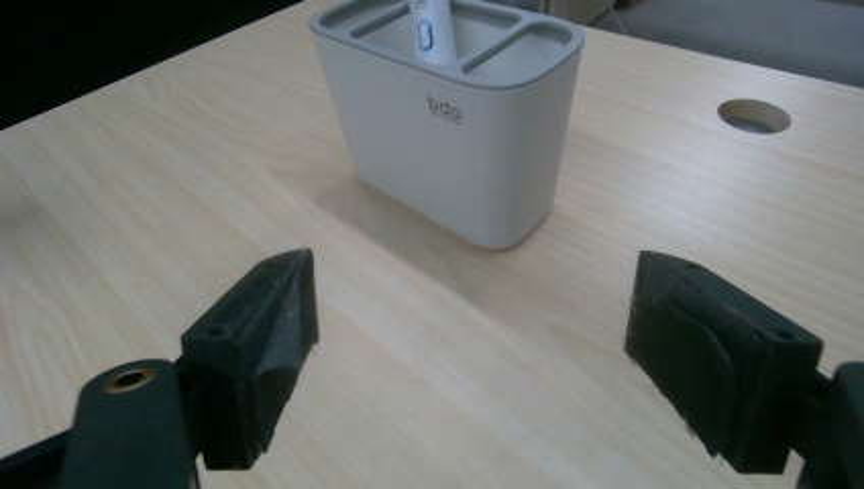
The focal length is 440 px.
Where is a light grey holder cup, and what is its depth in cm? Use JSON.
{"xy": [455, 127], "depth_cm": 21.3}
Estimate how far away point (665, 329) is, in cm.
8.4
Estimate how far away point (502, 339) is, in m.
0.234
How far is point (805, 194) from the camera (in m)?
0.285
